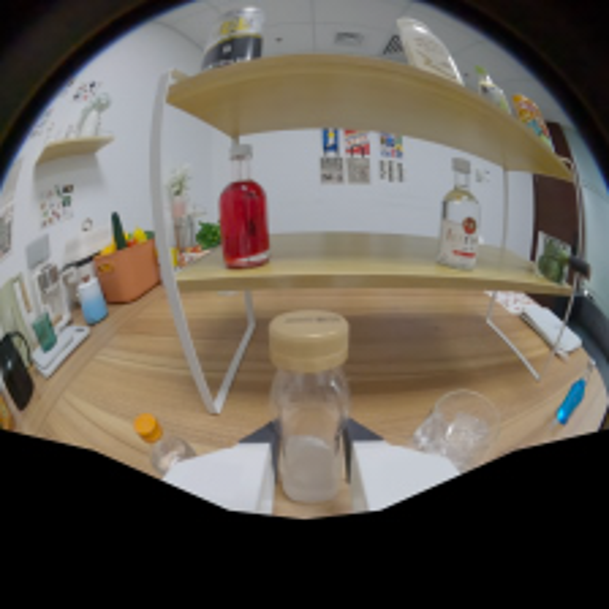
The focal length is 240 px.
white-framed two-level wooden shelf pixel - 205,327
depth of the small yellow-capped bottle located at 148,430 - 10.5 centimetres.
